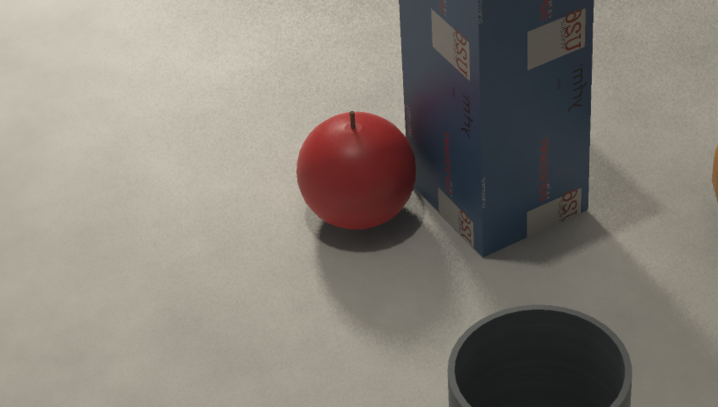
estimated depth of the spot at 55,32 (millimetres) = 1209
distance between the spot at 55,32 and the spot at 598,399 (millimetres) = 465
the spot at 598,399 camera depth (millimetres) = 903
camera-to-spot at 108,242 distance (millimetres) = 1062
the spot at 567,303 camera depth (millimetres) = 1008
